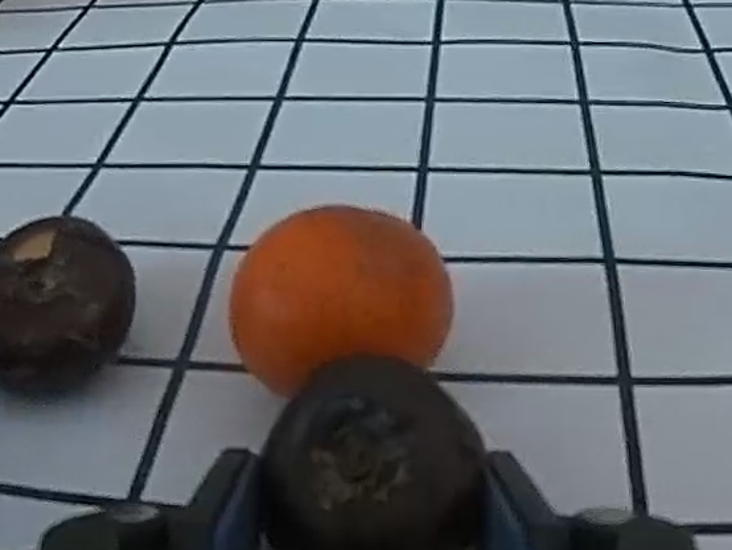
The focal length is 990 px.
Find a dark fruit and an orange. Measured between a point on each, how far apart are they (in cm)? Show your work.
Dark fruit: pixel (367, 460), depth ≈ 13.4 cm
Orange: pixel (338, 280), depth ≈ 17.7 cm
Difference in the image plane ≈ 2.4 cm
Depth difference = 17.7 - 13.4 = 4.3 cm
Straight-line distance = √(difference in the image plane² + depth difference²) = √(2.4² + 4.3²) = 4.9 cm
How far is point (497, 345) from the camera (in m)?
0.210
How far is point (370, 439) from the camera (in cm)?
13.5
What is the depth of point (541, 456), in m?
0.185
